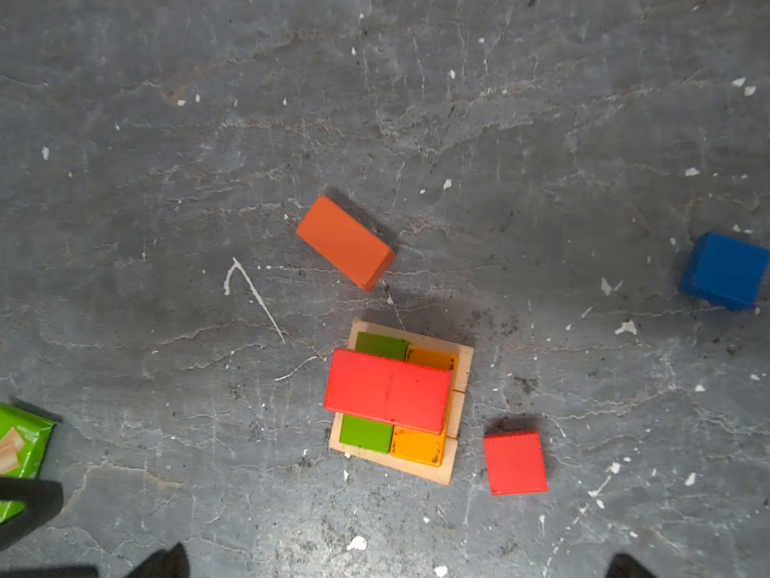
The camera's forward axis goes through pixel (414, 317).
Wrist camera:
Tell me where the orange bar is, measured from the fingertips: x, y, z in cm, camera axes x right, y down, z forward.

(-2.9, -10.0, 17.5)

